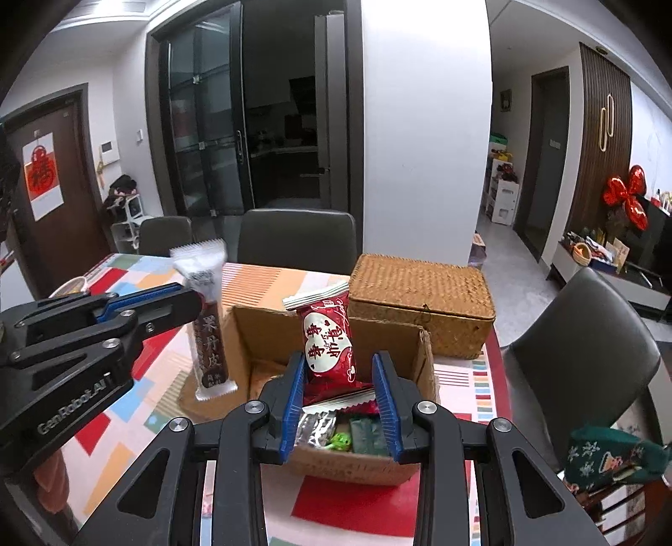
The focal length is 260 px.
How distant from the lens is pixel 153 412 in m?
0.313

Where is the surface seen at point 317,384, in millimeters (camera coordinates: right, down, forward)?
(-9, 39, 101)

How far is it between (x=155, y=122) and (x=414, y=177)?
6.058 feet

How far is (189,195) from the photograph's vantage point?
5.367 feet

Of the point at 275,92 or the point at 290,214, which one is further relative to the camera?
the point at 275,92

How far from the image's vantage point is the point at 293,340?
0.312m

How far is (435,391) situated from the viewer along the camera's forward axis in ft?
0.660

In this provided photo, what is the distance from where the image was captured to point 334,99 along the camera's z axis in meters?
1.124

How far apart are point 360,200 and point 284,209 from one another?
0.636 metres

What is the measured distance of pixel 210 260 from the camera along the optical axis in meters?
0.148

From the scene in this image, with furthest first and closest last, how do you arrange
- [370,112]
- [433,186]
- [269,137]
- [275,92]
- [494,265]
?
1. [269,137]
2. [275,92]
3. [494,265]
4. [433,186]
5. [370,112]

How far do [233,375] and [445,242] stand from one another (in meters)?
1.258

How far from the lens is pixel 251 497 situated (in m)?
0.042

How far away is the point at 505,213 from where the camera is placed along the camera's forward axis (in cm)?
278.4

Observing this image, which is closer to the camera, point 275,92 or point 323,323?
point 323,323

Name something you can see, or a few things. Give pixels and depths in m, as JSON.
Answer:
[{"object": "long dark bar", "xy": [208, 323], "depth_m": 0.143}, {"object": "patchwork tablecloth", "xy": [360, 504], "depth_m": 0.230}, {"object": "closed woven basket", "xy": [422, 303], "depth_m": 0.393}, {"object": "open cardboard box", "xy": [389, 338], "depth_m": 0.283}]

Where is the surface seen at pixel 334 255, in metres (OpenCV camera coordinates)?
(-0.014, -0.094, 0.709)

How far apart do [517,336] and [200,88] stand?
8.652 feet
